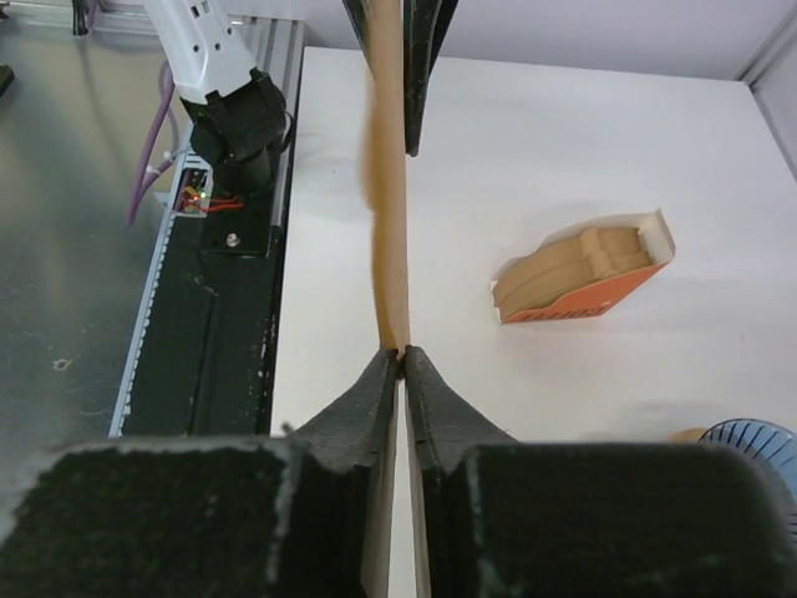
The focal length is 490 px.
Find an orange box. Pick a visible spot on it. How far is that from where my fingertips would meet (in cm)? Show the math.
Where the fingertips would meet: pixel (400, 357), depth ~ 14.9 cm
Orange box: pixel (595, 298), depth ~ 48.7 cm
Forward = object depth - fingertip depth = 48.7 - 14.9 = 33.8 cm
Right of the fingertips ~ 19.3 cm
Down from the fingertips ~ -2.0 cm
Straight-line distance = sqrt(forward**2 + right**2 + down**2) = sqrt(33.8**2 + 19.3**2 + (-2.0)**2) = 39.0 cm
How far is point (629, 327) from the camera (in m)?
0.549
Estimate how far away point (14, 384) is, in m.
0.442
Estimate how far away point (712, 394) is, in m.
0.522
